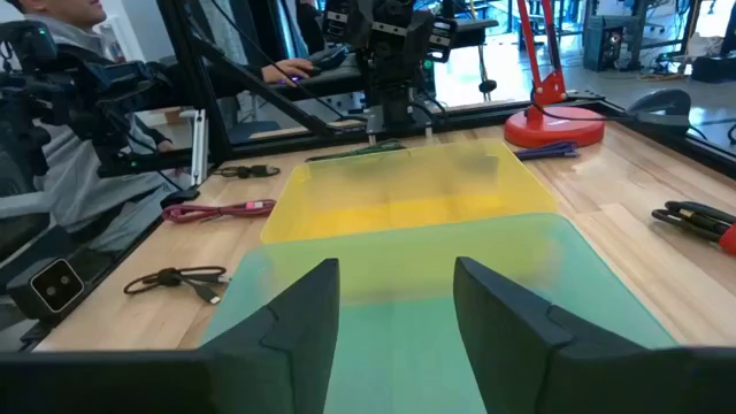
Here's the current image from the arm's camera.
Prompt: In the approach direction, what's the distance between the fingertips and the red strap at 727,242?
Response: Approximately 18.4 cm.

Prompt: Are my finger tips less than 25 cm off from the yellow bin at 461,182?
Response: No.

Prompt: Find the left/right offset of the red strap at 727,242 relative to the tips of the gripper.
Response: Right: 29.0 cm.

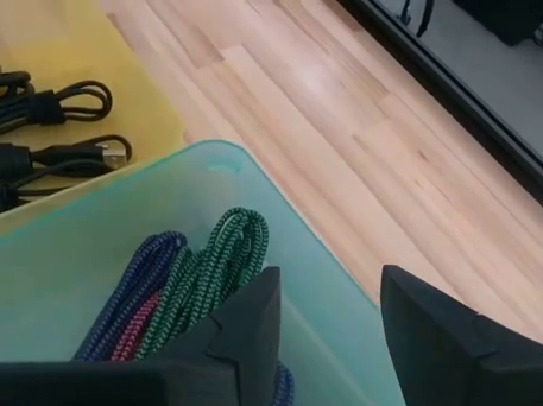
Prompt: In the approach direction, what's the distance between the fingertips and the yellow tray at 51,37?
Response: Approximately 20.4 cm.

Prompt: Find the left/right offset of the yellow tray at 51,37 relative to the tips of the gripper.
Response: Left: 18.7 cm.

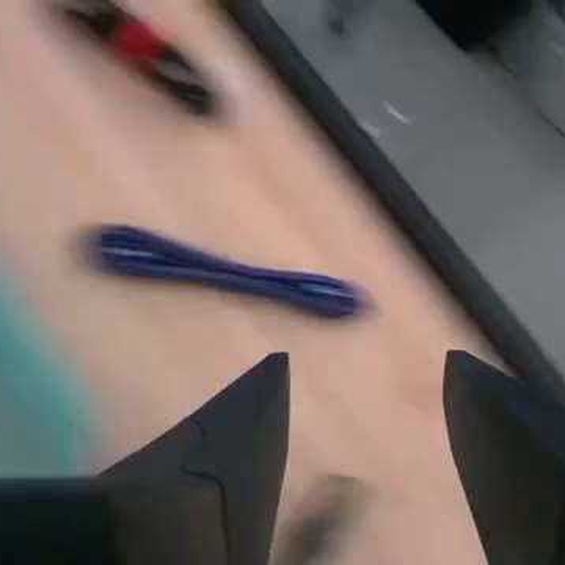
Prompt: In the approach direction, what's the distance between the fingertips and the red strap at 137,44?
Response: Approximately 25.6 cm.

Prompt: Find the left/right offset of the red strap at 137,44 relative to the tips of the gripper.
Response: Left: 12.9 cm.

